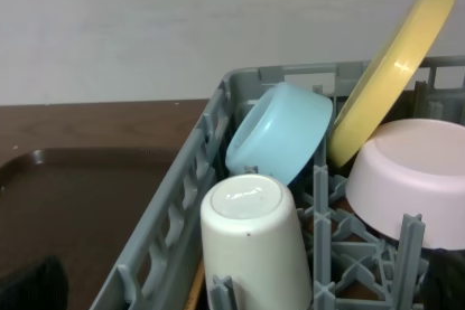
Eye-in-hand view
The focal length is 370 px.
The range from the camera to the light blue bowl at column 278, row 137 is 30 centimetres.
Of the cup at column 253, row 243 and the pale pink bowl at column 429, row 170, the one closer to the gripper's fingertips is the cup.
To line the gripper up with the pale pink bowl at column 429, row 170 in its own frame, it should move 13 centimetres right and 4 centimetres down.
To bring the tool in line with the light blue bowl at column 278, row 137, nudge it right.
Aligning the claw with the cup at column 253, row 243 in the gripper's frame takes 1 centimetre right and 6 centimetres down.
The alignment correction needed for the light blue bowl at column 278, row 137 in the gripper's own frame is 3 centimetres right and 4 centimetres down.
